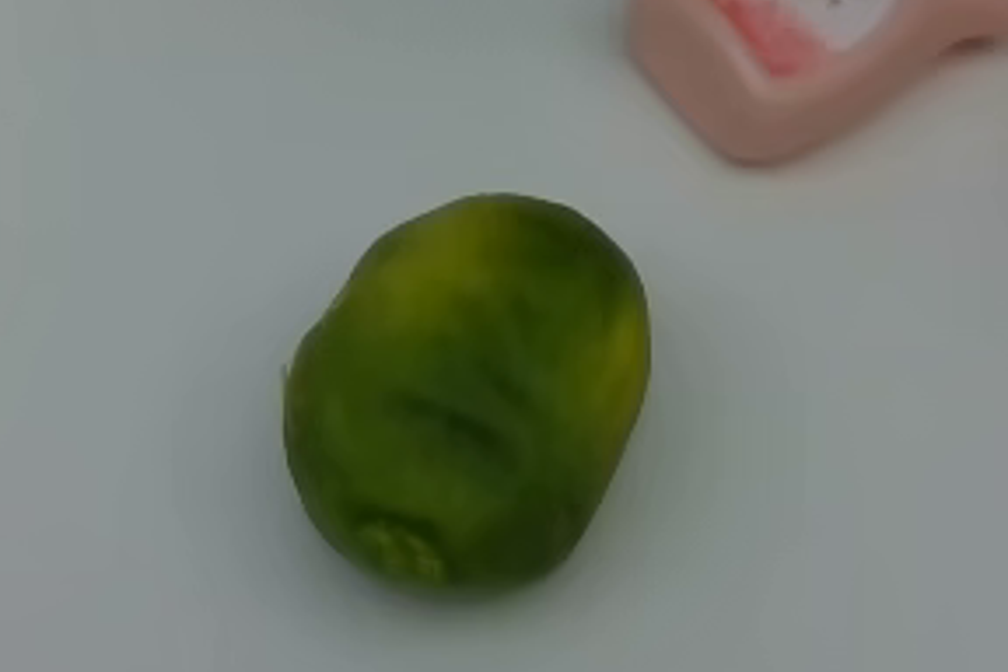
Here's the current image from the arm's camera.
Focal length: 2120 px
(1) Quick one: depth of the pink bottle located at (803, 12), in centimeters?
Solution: 43.3cm
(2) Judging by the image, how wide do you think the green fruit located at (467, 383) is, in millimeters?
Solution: 57mm
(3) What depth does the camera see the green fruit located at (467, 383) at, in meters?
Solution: 0.357m
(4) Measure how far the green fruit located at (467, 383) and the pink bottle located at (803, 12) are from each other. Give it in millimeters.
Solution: 125mm
